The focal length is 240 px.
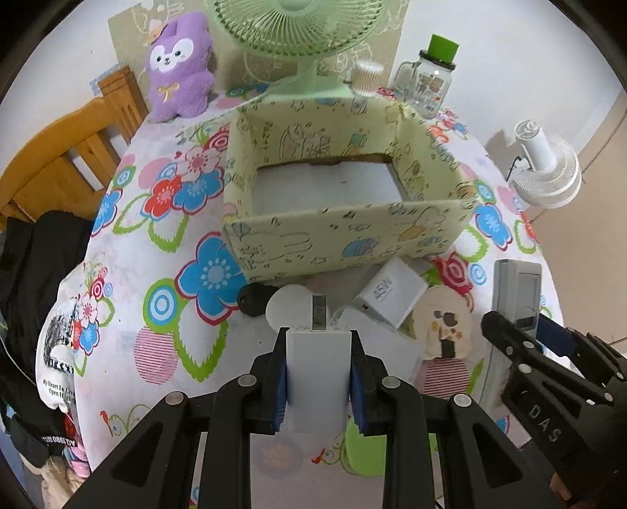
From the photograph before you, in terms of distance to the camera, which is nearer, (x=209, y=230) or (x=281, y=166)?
(x=209, y=230)

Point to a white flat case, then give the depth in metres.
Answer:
[387,352], 0.175 metres

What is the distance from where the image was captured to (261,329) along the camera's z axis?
206 mm

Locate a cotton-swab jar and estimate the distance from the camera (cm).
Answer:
(366, 78), 34.5 cm

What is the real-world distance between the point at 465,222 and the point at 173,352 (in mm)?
288

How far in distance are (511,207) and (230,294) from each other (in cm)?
44.8

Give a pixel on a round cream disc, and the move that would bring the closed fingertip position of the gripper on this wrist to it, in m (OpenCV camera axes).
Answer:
[443, 329], offset (0.124, 0.020, 0.077)

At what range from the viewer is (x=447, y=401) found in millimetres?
65

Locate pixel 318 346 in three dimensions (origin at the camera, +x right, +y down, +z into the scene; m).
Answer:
(0.001, 0.028, 0.089)

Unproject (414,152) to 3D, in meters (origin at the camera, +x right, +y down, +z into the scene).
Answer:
(0.106, -0.131, 0.222)

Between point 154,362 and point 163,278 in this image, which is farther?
point 163,278

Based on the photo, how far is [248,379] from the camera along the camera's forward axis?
75 mm

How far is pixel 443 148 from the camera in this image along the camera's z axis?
0.181 metres

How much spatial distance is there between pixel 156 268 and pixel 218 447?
0.765 feet

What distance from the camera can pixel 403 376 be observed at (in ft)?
0.550

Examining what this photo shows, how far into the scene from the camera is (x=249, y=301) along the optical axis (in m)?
0.210

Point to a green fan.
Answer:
(297,35)

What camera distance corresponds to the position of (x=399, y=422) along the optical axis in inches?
2.16

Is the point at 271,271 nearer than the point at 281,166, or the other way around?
the point at 271,271

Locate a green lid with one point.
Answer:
(443, 48)

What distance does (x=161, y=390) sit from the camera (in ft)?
0.571

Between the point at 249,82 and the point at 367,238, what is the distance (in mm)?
469

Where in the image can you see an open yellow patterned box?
(345, 234)
